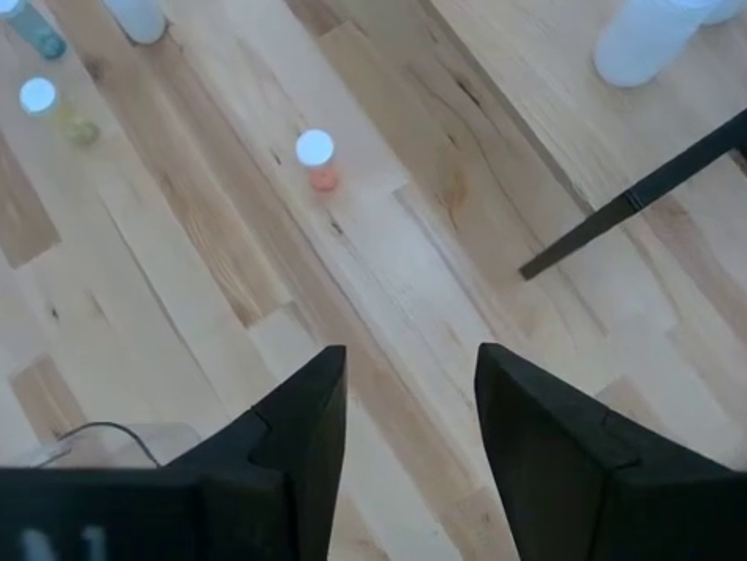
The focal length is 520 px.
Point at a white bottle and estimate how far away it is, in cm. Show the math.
Location: (146, 29)
Opposite edges: (114, 18), (165, 18)
Apparent span = 165 - 114 = 51 px
Actual span ≈ 4.1 cm
Distance = focal length × actual span / apparent span = 520 × 4.1 / 51 = 41.8 cm
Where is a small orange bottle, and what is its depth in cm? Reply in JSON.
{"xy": [315, 144], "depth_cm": 35.6}
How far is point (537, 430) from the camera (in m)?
0.076
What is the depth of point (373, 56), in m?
0.432
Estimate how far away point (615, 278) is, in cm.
39.4
